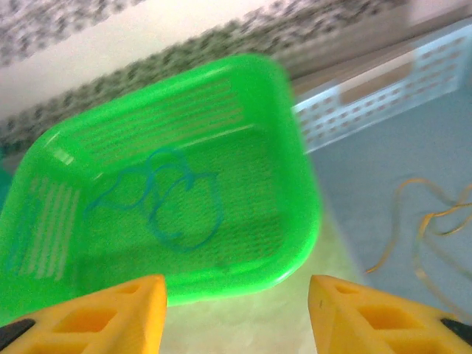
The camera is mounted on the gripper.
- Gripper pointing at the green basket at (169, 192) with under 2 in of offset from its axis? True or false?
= false
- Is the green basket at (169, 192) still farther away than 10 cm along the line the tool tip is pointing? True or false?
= true
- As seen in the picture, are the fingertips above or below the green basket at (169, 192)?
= below
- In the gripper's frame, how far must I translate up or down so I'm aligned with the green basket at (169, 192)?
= down by 4.6 in
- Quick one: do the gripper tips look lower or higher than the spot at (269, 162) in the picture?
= lower
